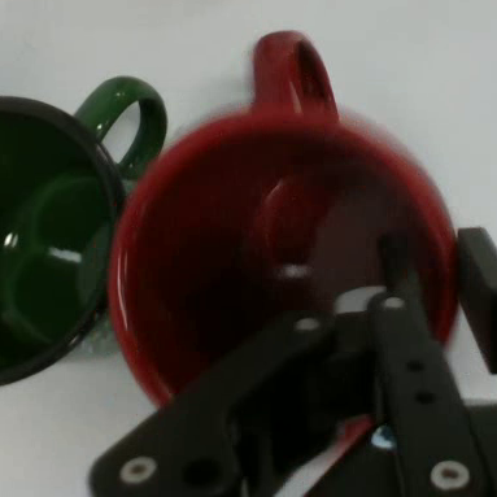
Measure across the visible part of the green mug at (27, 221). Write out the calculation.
Actual span ≈ 8.4 cm
Endpoints: (27, 100), (27, 376)
Span in pixels = 376 - 100 = 276 px
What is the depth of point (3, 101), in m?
0.247
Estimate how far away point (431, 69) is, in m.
0.314
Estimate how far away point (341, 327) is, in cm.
15.0
